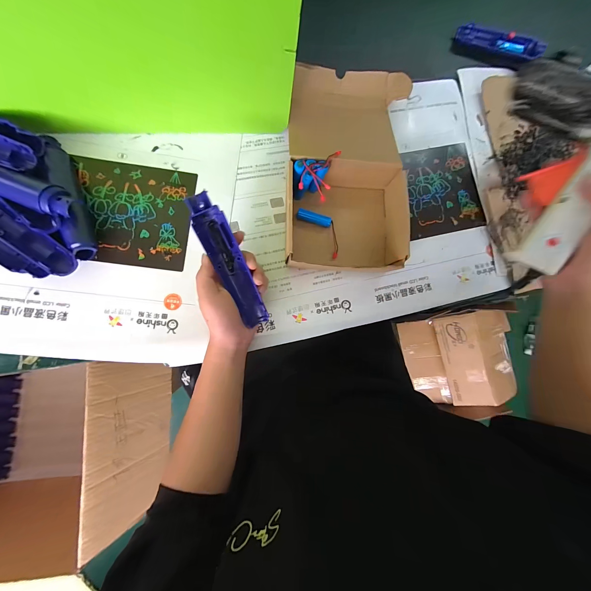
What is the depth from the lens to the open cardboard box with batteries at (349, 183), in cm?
38.1
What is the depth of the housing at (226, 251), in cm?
31.8
